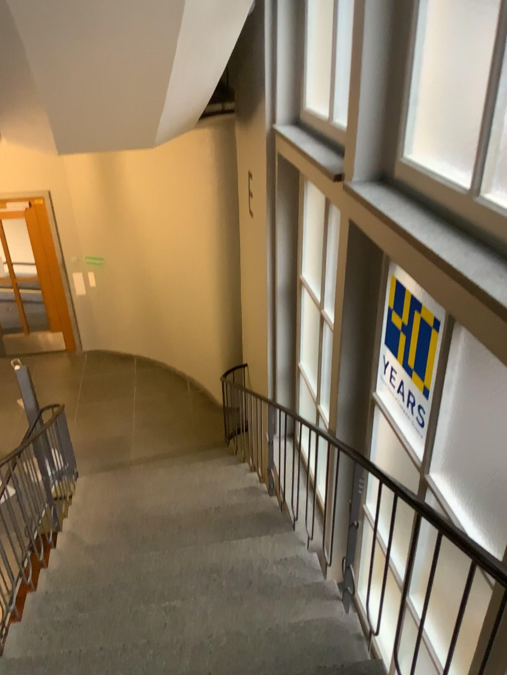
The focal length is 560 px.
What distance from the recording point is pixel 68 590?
9.71 feet

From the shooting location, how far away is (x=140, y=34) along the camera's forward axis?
2.79 meters

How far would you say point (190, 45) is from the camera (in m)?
3.11

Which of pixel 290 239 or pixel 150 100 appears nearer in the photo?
pixel 150 100

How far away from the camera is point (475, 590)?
5.84ft

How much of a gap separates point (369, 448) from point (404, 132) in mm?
1823

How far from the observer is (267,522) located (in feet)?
12.5

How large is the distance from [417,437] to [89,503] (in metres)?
2.93

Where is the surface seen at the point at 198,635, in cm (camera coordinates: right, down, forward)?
(-24, 134, 245)

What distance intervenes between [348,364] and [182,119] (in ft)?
8.06

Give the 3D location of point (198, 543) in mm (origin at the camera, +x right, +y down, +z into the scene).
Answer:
(-340, 1333, 3490)

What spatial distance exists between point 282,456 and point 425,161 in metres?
2.50

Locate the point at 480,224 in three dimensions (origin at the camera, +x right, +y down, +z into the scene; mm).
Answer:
(764, -356, 1870)

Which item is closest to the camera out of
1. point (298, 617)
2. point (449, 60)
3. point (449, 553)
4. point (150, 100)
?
point (449, 553)

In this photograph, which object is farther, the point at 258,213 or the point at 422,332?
the point at 258,213

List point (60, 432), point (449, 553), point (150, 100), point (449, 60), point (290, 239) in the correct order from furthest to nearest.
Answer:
1. point (60, 432)
2. point (290, 239)
3. point (150, 100)
4. point (449, 60)
5. point (449, 553)

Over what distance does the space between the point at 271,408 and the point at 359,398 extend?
1.37 metres

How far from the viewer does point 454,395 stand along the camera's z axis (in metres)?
2.19

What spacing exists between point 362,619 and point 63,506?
2.65 metres

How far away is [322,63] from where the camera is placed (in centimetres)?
343

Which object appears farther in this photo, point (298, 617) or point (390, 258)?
point (298, 617)

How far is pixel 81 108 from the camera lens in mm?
3627

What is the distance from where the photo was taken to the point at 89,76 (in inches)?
125
